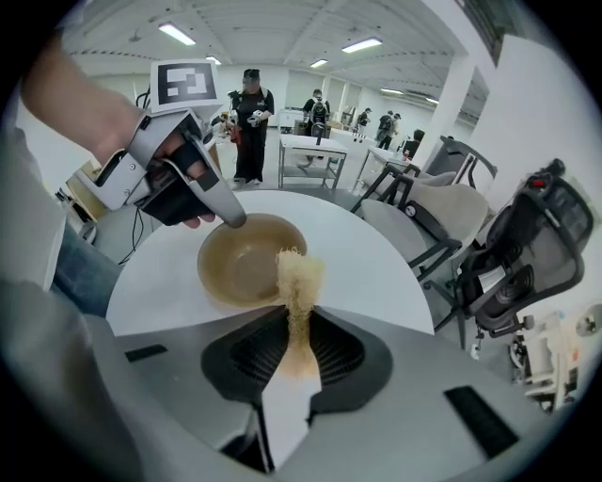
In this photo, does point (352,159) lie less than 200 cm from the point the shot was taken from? No
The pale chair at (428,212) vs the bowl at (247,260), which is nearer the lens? The bowl
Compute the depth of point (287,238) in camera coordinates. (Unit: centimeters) Roughly 17.8 cm
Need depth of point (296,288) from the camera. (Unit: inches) Roughly 4.0 in
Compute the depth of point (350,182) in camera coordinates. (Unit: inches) Roughly 89.0 in
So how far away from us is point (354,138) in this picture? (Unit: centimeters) Roughly 332.7 cm
